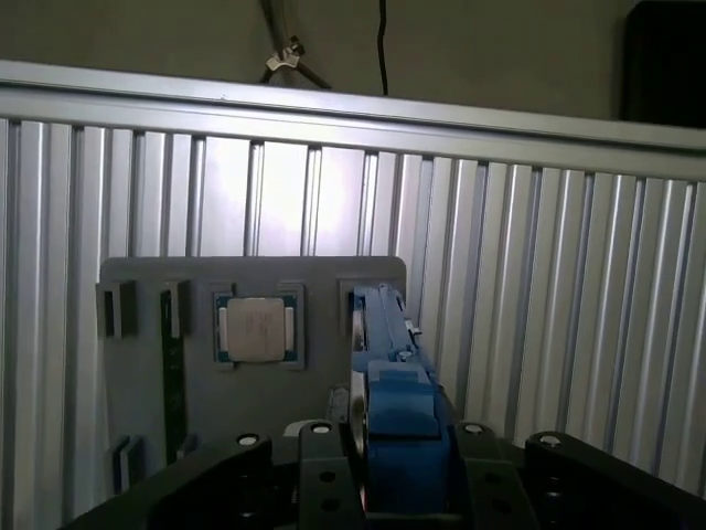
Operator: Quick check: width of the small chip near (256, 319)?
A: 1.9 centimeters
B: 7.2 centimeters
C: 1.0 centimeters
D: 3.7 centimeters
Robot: D
